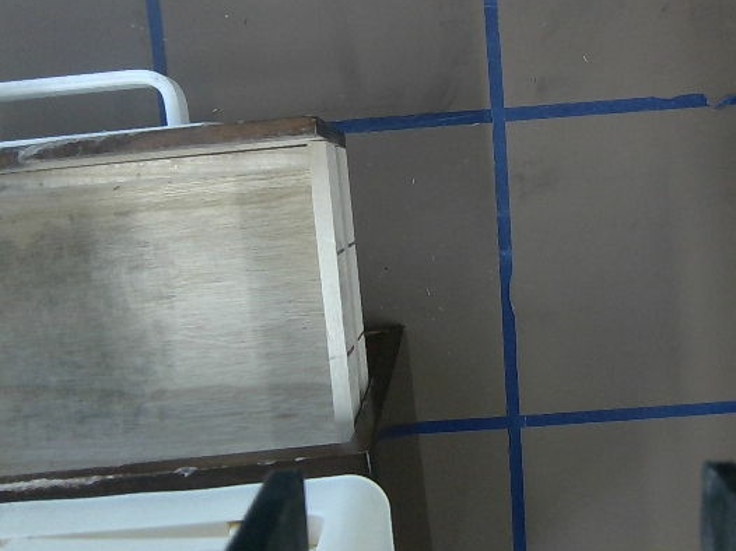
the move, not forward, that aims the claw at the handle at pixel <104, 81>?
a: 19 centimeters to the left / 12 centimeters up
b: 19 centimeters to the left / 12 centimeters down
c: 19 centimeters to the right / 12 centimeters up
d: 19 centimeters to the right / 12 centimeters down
a
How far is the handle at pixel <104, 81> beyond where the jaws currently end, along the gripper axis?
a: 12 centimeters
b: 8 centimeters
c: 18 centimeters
c
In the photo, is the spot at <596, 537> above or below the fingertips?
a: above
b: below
b
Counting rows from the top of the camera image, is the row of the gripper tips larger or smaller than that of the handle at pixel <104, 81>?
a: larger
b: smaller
a
